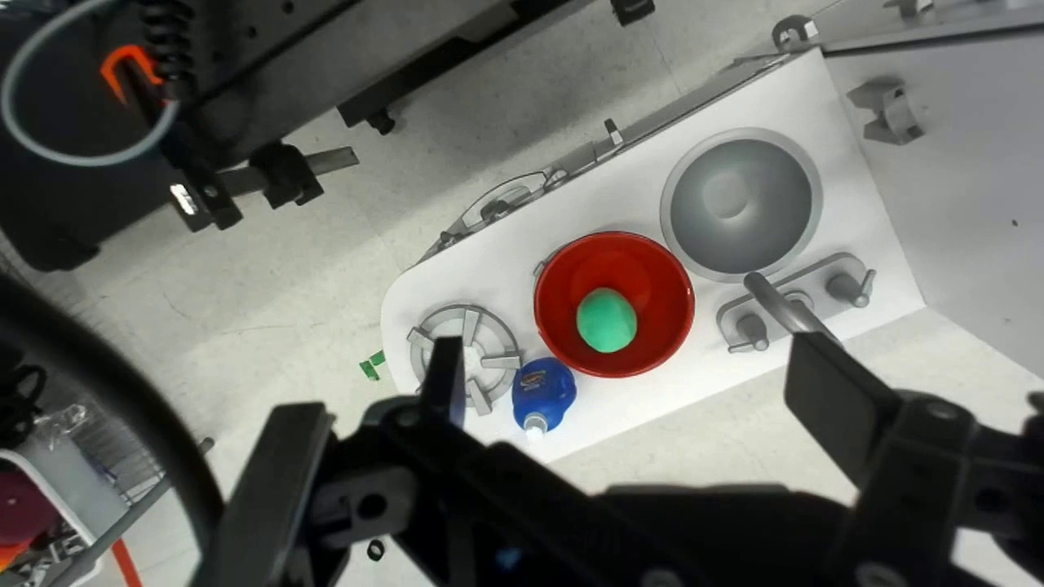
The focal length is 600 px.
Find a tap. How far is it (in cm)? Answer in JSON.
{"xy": [795, 316], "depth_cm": 55.9}
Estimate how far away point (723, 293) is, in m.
0.669
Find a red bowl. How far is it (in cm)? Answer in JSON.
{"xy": [617, 262], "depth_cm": 65.9}
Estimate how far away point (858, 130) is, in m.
0.608
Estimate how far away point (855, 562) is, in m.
0.071
